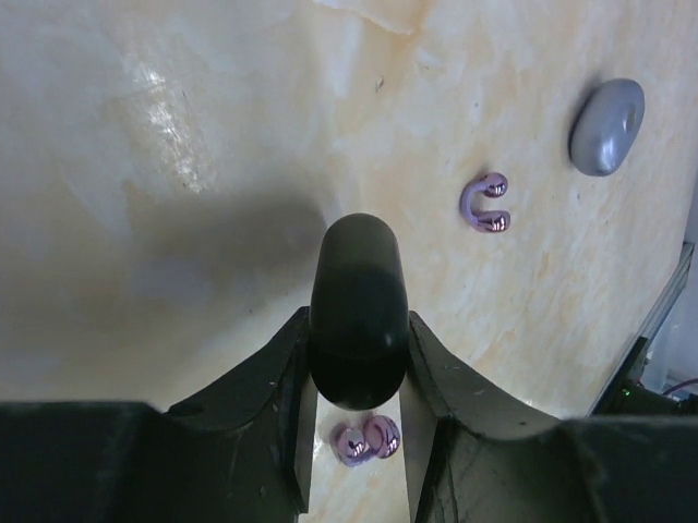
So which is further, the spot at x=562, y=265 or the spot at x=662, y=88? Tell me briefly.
Looks like the spot at x=662, y=88.
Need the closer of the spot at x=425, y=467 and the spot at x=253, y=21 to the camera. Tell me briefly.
That's the spot at x=425, y=467.
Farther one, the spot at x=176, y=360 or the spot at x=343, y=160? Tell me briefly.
the spot at x=343, y=160
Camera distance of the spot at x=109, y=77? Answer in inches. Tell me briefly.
Close to 4.2 inches.
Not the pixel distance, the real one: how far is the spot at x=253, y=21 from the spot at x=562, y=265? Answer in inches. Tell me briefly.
I get 11.4 inches.
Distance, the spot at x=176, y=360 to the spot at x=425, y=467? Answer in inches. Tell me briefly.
~3.4 inches
